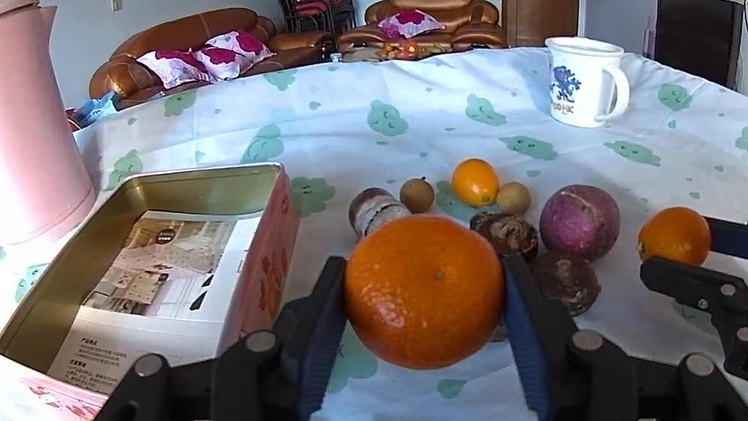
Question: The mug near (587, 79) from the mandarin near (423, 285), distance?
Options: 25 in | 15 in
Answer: 15 in

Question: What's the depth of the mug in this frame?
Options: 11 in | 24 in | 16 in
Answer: 16 in

